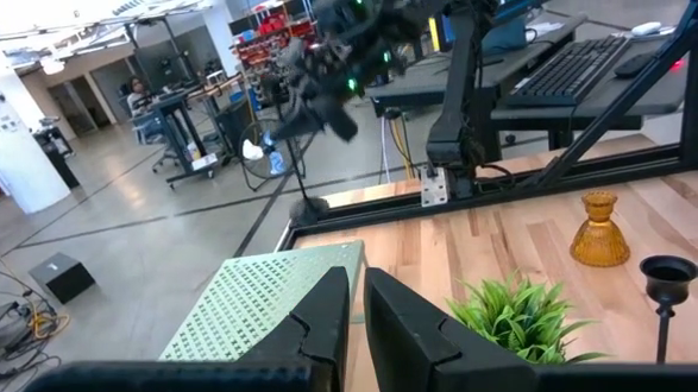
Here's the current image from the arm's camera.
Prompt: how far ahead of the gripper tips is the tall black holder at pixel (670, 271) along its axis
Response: 15.9 centimetres

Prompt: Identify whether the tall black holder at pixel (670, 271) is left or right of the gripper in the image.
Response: Right

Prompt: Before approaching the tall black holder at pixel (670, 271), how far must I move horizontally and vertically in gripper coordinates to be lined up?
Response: Right 25.1 centimetres, down 8.1 centimetres

